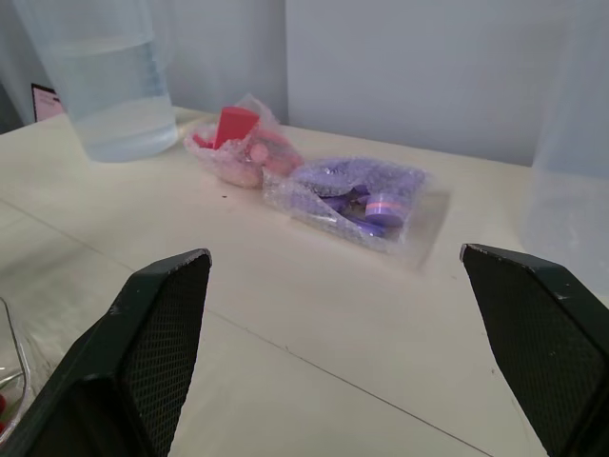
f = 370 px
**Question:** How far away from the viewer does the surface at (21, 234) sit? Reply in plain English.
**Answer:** The camera is 18.0 inches from the surface at (21, 234).

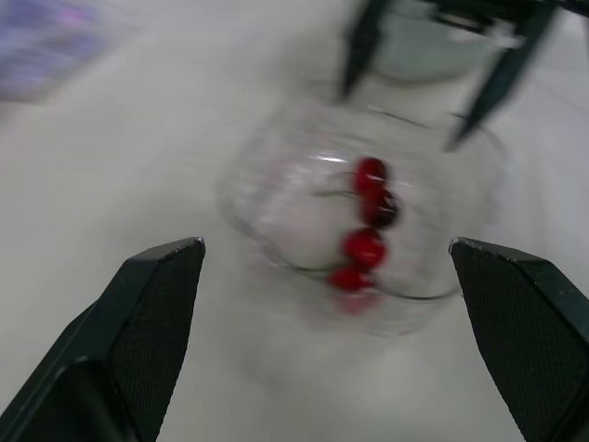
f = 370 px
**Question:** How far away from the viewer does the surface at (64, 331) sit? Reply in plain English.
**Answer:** The camera is 2.4 inches from the surface at (64, 331).

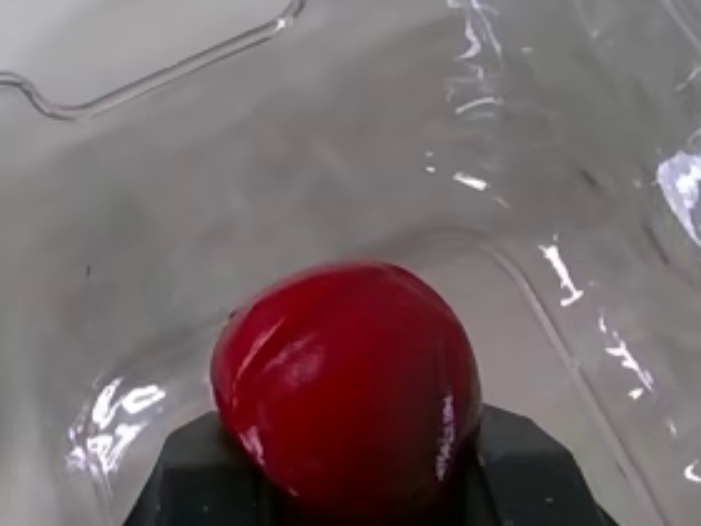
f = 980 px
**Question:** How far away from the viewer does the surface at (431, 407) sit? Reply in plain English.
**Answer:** The camera is 3.1 inches from the surface at (431, 407).

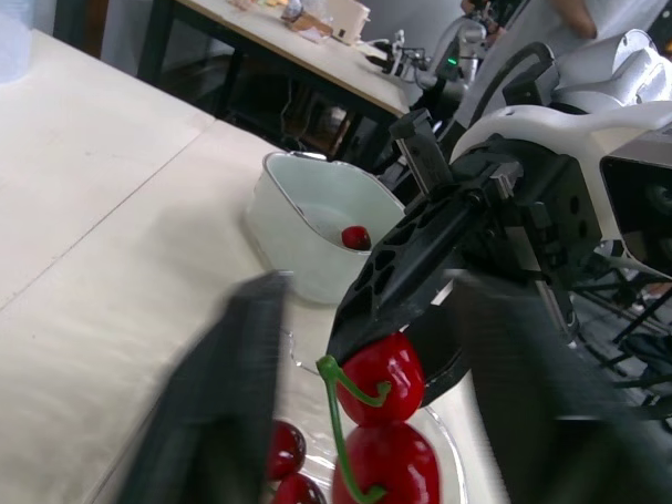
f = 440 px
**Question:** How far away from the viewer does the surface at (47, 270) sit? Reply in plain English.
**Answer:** The camera is 11.5 inches from the surface at (47, 270).

